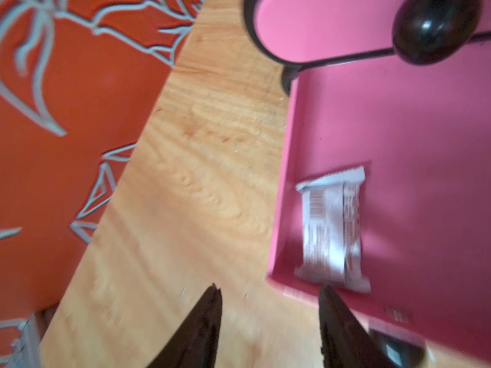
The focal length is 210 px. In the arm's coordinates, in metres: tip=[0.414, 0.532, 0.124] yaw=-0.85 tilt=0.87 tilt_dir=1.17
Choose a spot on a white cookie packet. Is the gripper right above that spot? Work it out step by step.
White cookie packet: pixel (331, 265)
Going straight down, the gripper lands at: (312, 279)
Gap right in the picture ≈ 0.016 m
Gap up in the picture ≈ 0.010 m
Picture right, in the arm's axes = (cos(yaw), sin(yaw)) = (cos(-0.85), sin(-0.85)) = (0.660, -0.751)
Picture up, in the arm's axes = (-sin(yaw), cos(yaw)) = (0.751, 0.660)
Move = gap right * picture right + gap up * picture up = 0.016 * (0.660, -0.751) + 0.010 * (0.751, 0.660) = (0.018, -0.005) m
Target = tip + move = (0.414, 0.532) + (0.018, -0.005) = (0.432, 0.527) m
Distance to move = sqrt(0.018^2 + (-0.005)^2) = 0.019 m
Lined up (within 0.02 m)? 0.019 < 0.02, so yes
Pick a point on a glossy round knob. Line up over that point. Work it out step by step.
Glossy round knob: pixel (433, 27)
Going straight down, the gripper lands at: (312, 279)
Gap right in the picture ≈ 0.081 m
Gap up in the picture ≈ 0.111 m
Picture right, in the arm's axes = (cos(yaw), sin(yaw)) = (cos(-0.85), sin(-0.85)) = (0.660, -0.751)
Picture up, in the arm's axes = (-sin(yaw), cos(yaw)) = (0.751, 0.660)
Move = gap right * picture right + gap up * picture up = 0.081 * (0.660, -0.751) + 0.111 * (0.751, 0.660) = (0.137, 0.012) m
Target = tip + move = (0.414, 0.532) + (0.137, 0.012) = (0.551, 0.544) m
Distance to move = sqrt(0.137^2 + 0.012^2) = 0.138 m
Lined up before the move (within 0.02 m)? 0.138 >= 0.02, so no
